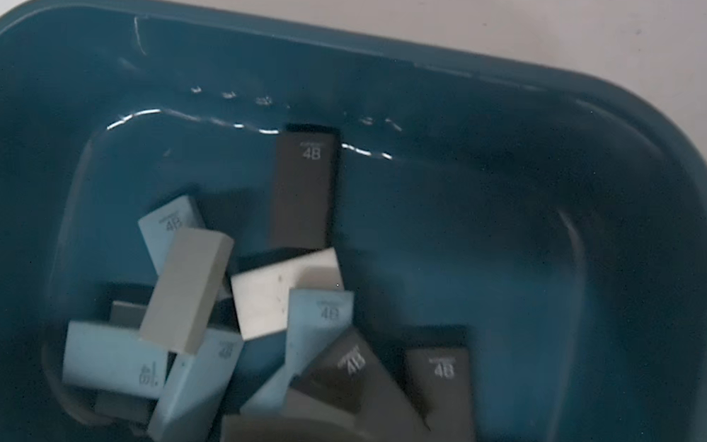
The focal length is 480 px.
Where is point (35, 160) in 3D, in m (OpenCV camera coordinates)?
(-0.132, -0.023, 0.188)

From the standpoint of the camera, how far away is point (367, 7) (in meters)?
0.214

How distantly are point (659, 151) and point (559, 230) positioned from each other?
5.8 cm

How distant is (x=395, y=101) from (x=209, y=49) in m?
0.068

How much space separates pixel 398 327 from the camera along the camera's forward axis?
194 mm

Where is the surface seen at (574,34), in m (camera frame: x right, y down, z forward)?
(0.089, -0.070, 0.206)

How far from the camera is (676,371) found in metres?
0.138

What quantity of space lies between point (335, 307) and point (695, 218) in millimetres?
111

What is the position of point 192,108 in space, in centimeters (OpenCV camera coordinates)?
(-7.2, -4.6, 20.8)

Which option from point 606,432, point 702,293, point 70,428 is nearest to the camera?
point 702,293

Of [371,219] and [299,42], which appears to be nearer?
[299,42]

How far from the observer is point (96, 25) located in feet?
0.548

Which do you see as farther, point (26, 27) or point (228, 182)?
point (228, 182)

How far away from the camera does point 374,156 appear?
0.661 feet

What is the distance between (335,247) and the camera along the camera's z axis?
199 mm

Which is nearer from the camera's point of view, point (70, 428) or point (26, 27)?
point (26, 27)

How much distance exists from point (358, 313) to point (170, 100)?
0.394 ft

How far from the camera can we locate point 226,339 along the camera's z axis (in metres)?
0.184

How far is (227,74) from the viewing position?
0.181 metres

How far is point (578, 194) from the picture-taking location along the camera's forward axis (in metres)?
0.183

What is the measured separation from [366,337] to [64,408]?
136 millimetres

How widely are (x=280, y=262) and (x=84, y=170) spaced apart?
0.099m

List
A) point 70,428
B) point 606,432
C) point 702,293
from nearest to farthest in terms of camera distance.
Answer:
point 702,293
point 606,432
point 70,428
